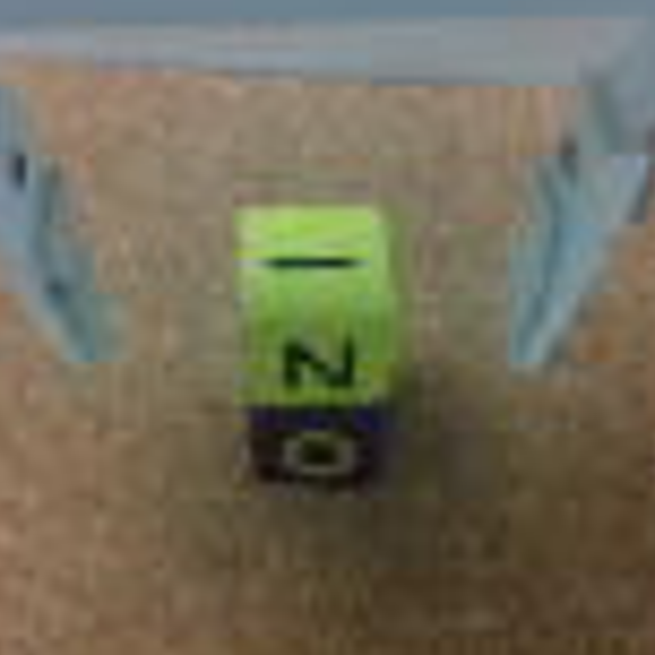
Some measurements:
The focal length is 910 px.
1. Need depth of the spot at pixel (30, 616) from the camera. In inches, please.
9.0 inches
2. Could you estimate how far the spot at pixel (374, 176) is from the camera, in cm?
32.1 centimeters
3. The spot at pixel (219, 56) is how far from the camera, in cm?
34.8 centimeters
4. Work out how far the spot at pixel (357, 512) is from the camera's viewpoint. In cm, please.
24.7 centimeters
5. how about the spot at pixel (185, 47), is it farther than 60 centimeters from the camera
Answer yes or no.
No
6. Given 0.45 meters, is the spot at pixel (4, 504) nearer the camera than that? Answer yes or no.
Yes
